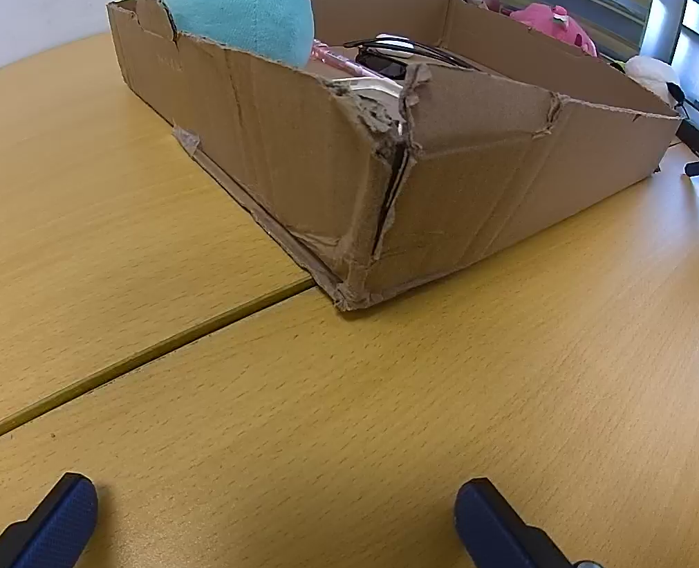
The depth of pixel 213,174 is 207 millimetres.
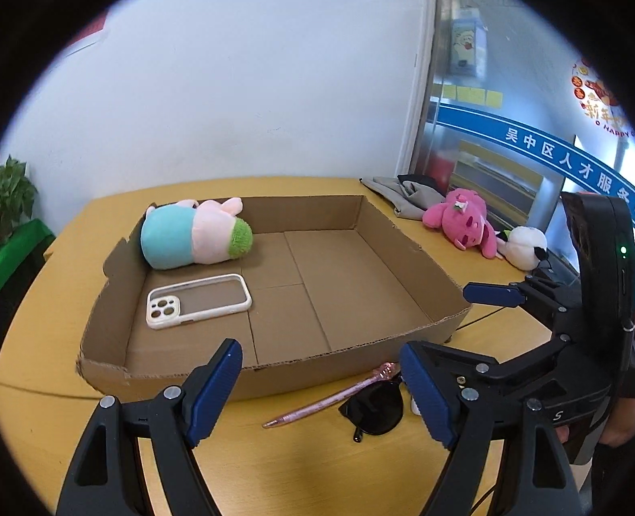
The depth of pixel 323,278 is 391 millimetres.
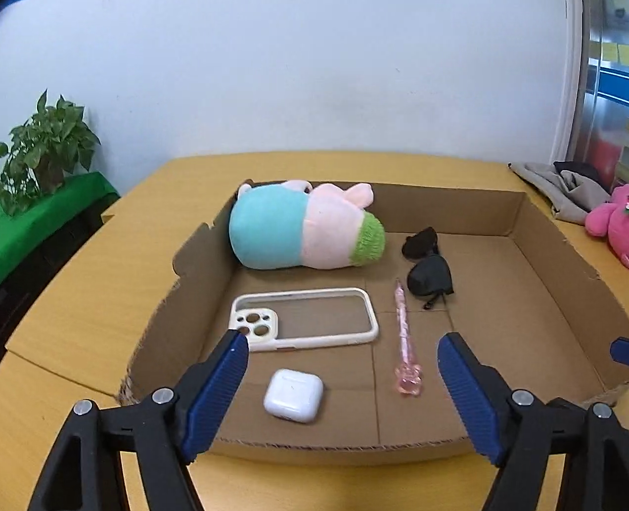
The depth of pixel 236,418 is 221 millimetres.
